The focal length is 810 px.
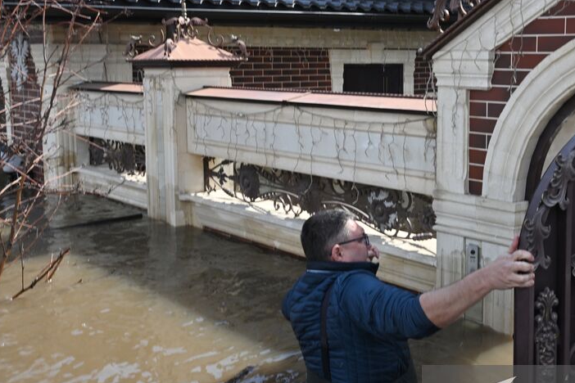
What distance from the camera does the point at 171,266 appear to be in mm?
7380

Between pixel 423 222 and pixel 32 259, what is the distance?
12.1 ft

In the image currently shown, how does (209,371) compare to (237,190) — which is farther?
(237,190)

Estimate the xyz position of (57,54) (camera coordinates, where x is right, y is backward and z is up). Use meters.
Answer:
(-2.99, -10.95, 1.81)

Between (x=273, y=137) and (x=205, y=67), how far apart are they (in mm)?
1843

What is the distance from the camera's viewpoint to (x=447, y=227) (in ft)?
18.3

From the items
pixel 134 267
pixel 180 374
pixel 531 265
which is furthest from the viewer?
pixel 134 267

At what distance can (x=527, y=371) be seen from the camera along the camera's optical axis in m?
3.24

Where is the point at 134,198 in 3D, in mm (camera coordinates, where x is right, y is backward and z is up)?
(-1791, -9867, -74)

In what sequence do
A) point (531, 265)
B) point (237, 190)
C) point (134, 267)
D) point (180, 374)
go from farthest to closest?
1. point (237, 190)
2. point (134, 267)
3. point (180, 374)
4. point (531, 265)

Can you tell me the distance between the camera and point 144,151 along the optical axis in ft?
32.3

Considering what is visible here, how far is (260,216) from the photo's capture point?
25.6ft

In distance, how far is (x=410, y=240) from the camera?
6.54 meters

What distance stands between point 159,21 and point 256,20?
1.33 metres

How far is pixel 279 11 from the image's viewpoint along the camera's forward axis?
1044 centimetres

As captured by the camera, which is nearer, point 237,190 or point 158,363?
point 158,363

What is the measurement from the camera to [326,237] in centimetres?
388

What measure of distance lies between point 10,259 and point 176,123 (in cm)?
216

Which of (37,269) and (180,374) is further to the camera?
(37,269)

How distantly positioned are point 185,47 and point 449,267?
435cm

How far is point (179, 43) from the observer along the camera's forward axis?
8733 millimetres

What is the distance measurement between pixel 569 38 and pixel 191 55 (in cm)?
497

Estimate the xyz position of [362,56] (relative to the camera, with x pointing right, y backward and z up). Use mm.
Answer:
(1176, -12547, 2116)
